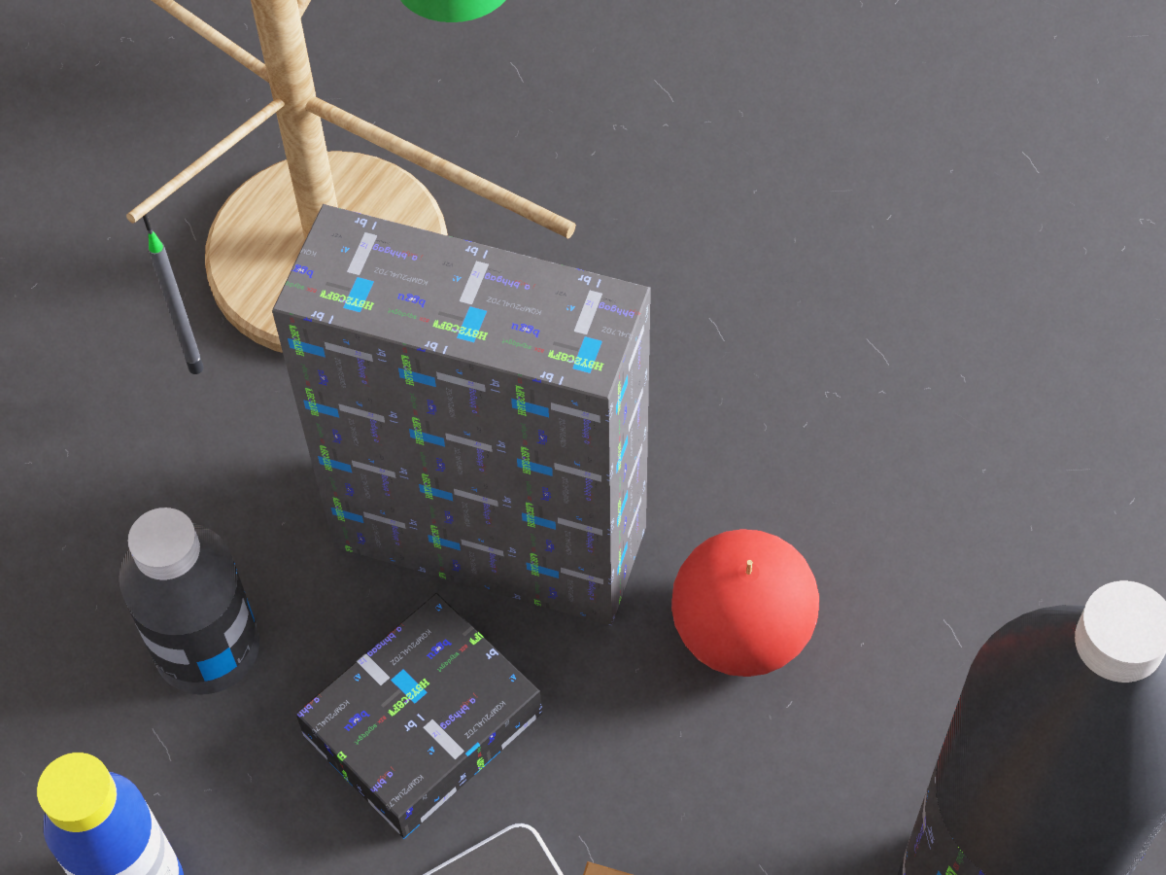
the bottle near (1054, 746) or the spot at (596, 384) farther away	The spot at (596, 384).
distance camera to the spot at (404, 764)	967mm.
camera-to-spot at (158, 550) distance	928mm.
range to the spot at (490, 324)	864mm.
